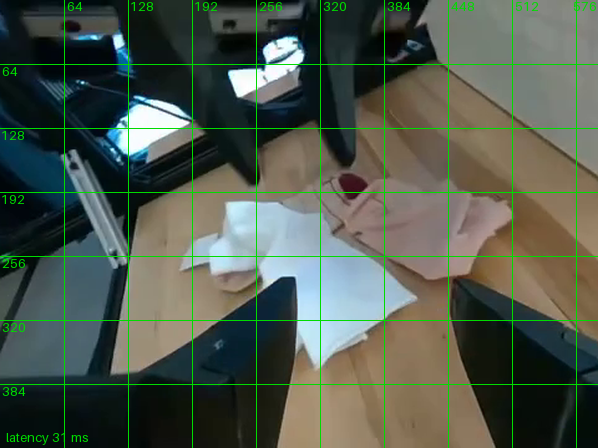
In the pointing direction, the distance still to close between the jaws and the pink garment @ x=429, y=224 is 21.5 cm.
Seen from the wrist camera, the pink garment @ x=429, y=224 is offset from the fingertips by 5.7 cm right.
